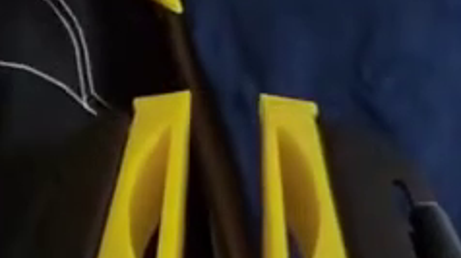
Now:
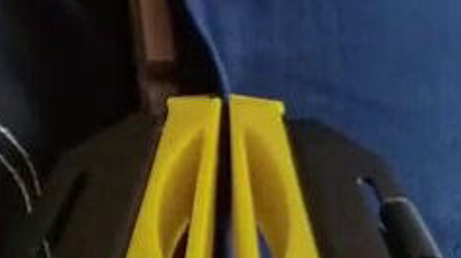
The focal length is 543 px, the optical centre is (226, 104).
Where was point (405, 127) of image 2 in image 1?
out of view
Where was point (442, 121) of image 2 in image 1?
out of view
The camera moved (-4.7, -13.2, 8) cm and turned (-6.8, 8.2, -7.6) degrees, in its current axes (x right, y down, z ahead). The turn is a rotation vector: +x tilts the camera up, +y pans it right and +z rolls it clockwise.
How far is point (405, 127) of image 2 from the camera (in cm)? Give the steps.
Match in image 1: out of view, so can't triangulate
Estimated depth ~ 30.6 cm
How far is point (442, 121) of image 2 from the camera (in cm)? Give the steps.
Match in image 1: out of view, so can't triangulate
Estimated depth ~ 31.7 cm
